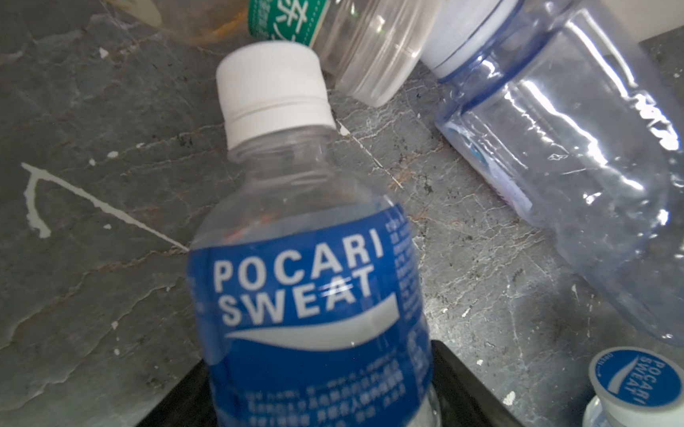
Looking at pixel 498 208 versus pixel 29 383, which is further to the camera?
pixel 498 208

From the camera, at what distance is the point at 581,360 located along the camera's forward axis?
156 mm

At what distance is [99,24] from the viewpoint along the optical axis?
9.1cm

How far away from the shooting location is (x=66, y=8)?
0.089 metres

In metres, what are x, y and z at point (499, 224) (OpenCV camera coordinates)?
(0.079, 0.005, 0.139)

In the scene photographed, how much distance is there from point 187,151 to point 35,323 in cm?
7.9

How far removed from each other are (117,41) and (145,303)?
3.64 inches

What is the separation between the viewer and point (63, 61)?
0.089 metres

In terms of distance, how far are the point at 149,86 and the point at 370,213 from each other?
0.325 ft

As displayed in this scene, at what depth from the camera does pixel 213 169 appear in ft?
0.340

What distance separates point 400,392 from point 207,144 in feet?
0.328

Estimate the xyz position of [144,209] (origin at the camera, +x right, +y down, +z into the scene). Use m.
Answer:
(-0.076, -0.002, 0.098)

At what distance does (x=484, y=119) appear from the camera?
0.306 ft

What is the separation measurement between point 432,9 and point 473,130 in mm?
42

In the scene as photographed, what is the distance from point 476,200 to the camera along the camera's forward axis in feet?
0.443

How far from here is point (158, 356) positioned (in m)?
0.103

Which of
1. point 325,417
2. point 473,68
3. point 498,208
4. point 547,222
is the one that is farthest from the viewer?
point 498,208

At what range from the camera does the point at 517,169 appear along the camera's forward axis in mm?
102

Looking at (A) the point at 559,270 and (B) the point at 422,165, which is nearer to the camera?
(B) the point at 422,165

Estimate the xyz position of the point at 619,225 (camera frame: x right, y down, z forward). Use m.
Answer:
(0.097, 0.004, 0.098)

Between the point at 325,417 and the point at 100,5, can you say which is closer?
the point at 325,417

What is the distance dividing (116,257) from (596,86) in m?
0.169

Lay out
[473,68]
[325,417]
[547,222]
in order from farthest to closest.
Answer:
[547,222], [473,68], [325,417]
